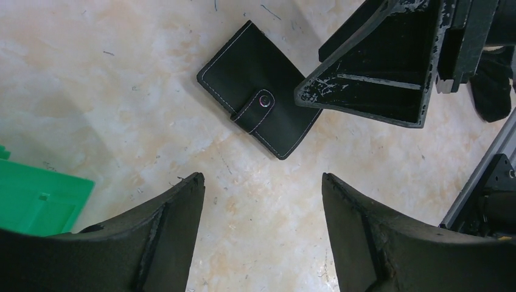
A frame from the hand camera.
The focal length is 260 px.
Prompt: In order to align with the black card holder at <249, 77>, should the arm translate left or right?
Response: Confirmed: left.

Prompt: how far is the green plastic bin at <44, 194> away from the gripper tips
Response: 0.113 metres in a straight line.

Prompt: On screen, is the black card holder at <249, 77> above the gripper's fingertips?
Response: Yes.

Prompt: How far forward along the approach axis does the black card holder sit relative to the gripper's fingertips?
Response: Something like 0.104 metres.

